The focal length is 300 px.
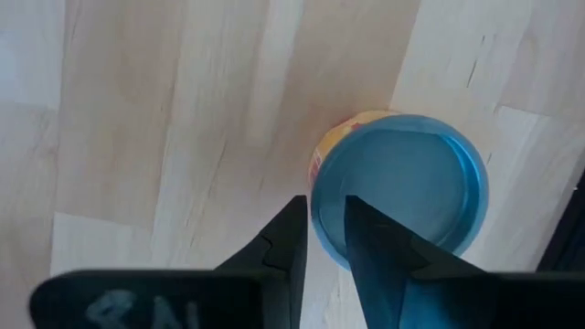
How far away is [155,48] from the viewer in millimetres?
121

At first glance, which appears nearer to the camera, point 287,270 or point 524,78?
point 287,270

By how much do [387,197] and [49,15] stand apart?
151 millimetres

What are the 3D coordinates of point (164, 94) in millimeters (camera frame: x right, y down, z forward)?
(-53, -29, 125)

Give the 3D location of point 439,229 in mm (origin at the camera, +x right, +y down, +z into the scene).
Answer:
(56, 25, 112)

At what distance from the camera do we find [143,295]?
0.03m

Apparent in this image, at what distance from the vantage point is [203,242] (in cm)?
14.0

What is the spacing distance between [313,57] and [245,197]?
0.223ft

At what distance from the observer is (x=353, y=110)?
0.13 m

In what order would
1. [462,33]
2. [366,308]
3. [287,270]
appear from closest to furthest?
[287,270] < [366,308] < [462,33]

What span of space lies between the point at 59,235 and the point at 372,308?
14.4 cm

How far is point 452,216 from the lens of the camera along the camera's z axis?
0.364 feet

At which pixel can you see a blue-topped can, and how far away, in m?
(397,186), 0.110 m

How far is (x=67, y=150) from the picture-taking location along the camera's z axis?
0.13 m

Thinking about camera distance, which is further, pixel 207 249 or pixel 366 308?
pixel 207 249

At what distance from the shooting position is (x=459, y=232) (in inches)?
4.27

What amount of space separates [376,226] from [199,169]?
0.08m

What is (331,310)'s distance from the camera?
5.84 inches
